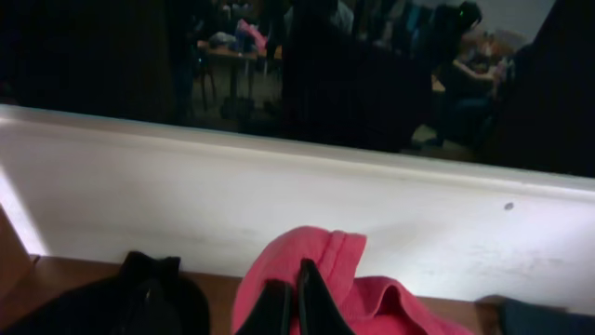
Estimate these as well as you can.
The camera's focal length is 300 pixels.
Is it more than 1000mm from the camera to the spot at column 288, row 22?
No
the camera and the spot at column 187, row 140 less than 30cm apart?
No
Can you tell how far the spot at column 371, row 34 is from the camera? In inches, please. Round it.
20
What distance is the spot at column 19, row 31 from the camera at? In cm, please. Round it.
55
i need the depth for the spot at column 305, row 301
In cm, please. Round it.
7
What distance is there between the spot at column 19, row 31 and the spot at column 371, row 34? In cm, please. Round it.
64
